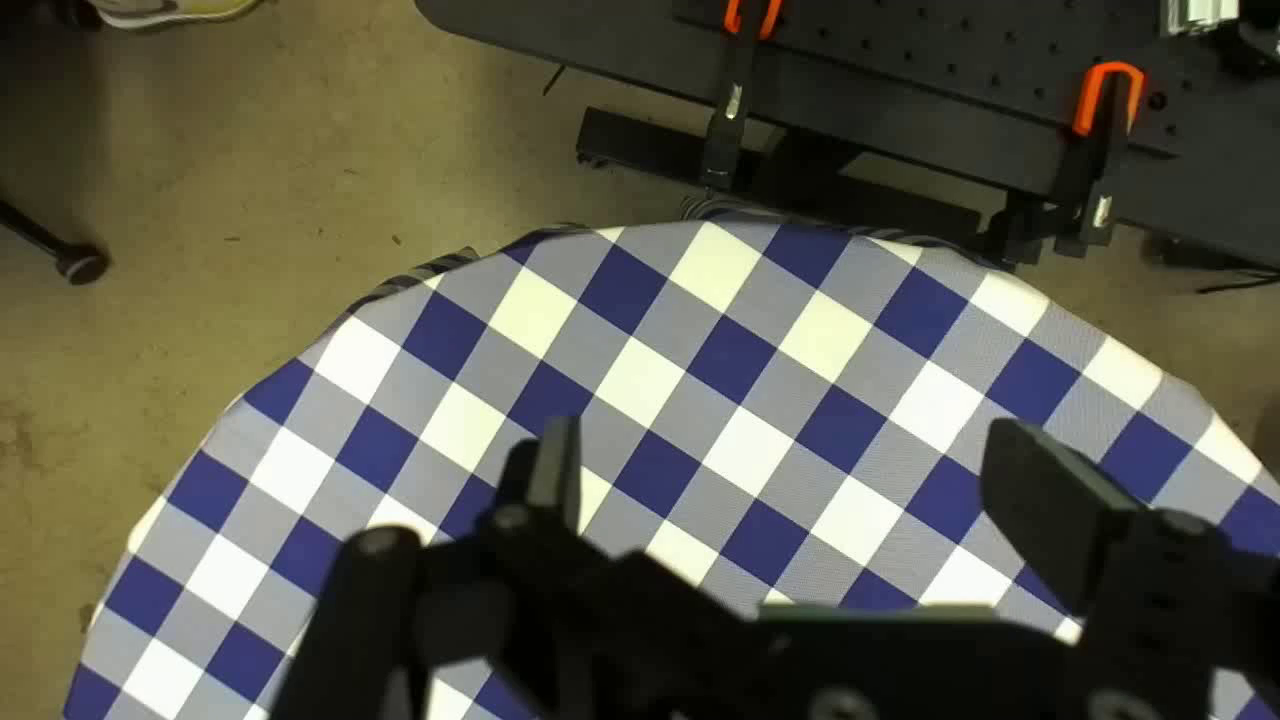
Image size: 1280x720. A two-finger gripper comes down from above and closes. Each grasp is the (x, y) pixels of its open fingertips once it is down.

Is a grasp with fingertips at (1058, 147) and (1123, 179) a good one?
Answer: Yes

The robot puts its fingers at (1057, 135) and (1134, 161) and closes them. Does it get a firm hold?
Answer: Yes

